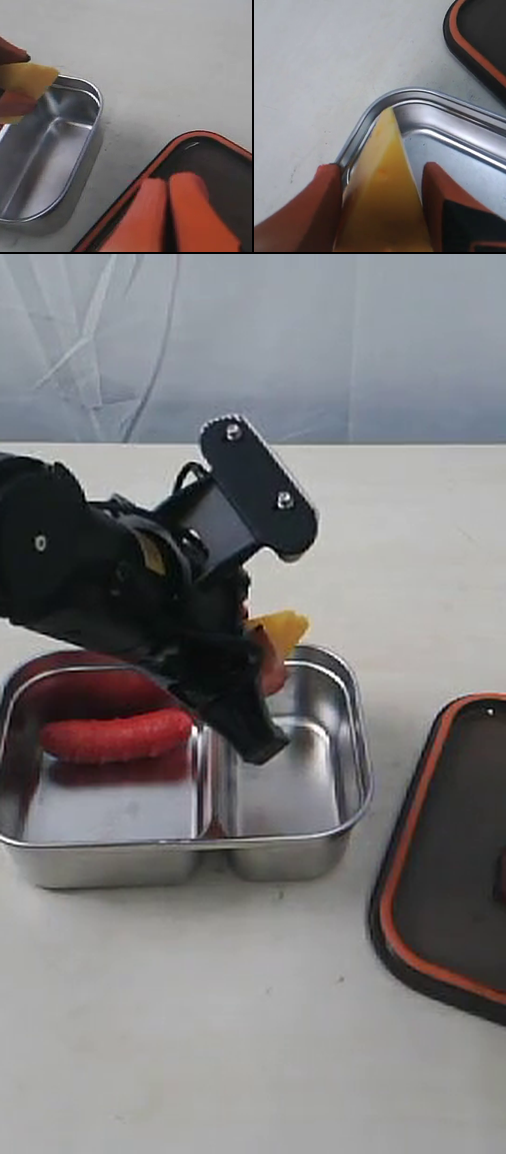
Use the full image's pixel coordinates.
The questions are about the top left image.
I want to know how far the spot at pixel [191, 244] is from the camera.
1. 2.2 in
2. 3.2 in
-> 2. 3.2 in
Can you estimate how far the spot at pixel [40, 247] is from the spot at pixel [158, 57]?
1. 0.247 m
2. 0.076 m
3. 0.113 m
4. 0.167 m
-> 1. 0.247 m
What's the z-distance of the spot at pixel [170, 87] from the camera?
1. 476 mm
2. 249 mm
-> 1. 476 mm
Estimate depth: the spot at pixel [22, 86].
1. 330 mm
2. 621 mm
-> 1. 330 mm
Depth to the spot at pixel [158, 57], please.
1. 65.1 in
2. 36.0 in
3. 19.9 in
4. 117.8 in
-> 3. 19.9 in
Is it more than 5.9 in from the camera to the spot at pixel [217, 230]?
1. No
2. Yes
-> 1. No
